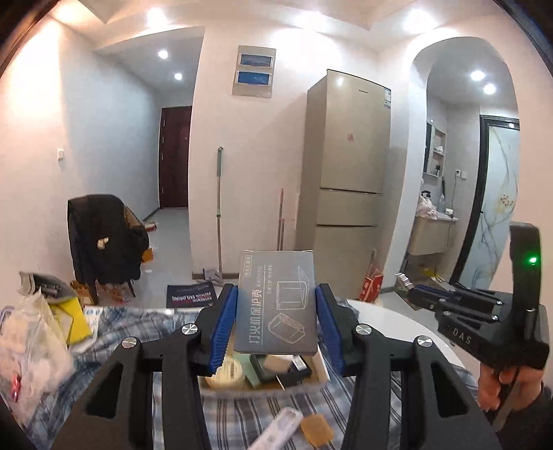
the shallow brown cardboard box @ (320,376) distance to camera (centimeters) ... 35
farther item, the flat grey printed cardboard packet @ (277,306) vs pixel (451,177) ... pixel (451,177)
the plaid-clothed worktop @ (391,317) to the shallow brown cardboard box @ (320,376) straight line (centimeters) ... 32
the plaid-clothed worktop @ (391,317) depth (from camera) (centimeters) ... 54
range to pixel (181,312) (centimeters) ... 50
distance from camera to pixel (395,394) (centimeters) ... 29
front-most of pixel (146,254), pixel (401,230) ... pixel (401,230)
